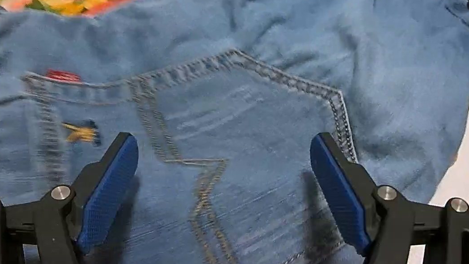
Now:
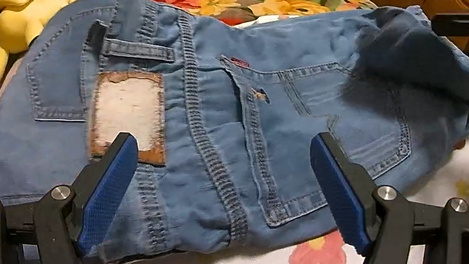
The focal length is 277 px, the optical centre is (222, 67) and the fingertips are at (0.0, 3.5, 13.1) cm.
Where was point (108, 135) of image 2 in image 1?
out of view
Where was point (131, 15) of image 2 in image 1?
out of view
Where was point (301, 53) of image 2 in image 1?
[174, 40]
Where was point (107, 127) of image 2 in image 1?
out of view
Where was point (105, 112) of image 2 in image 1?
out of view
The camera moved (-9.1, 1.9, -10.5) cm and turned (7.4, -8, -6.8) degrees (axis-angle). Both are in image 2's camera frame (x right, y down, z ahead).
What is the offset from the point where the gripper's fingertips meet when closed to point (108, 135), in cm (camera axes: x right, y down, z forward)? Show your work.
Same point in image 1: out of view, so can't triangulate
Depth ≈ 16.2 cm
Right of the camera ≈ -7.3 cm
Down from the camera ≈ 4.3 cm
From the fingertips = (right, down, depth) - fingertips = (-7.3, 4.3, 16.2) - (0.0, 3.5, 13.1) = (-7.3, 0.8, 3.1) cm
Is that point where the fingertips would close? no
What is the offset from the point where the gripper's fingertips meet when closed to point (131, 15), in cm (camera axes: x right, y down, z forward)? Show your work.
Same point in image 1: out of view, so can't triangulate
Depth ≈ 21.1 cm
Right of the camera ≈ -7.3 cm
Down from the camera ≈ -4.2 cm
From the fingertips = (right, down, depth) - fingertips = (-7.3, -4.2, 21.1) - (0.0, 3.5, 13.1) = (-7.3, -7.7, 8.0) cm
Is that point where the fingertips would close? no
